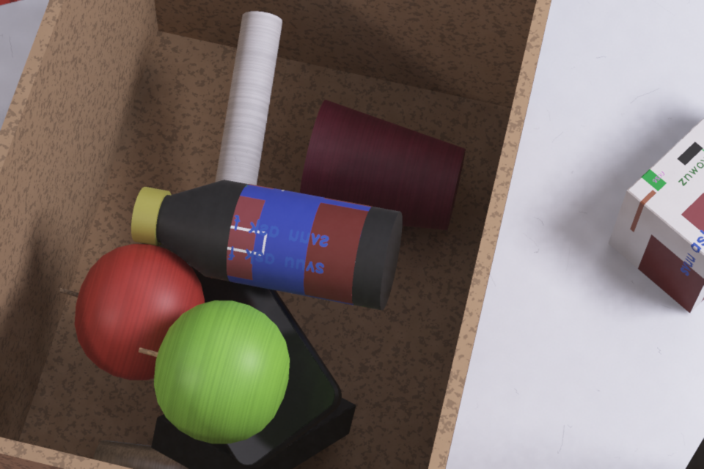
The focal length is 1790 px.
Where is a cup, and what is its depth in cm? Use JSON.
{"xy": [382, 166], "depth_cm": 108.3}
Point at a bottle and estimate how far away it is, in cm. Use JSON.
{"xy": [276, 239], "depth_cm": 92.2}
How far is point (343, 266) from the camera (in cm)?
91.7
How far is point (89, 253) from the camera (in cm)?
112.9
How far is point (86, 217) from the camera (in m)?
1.117
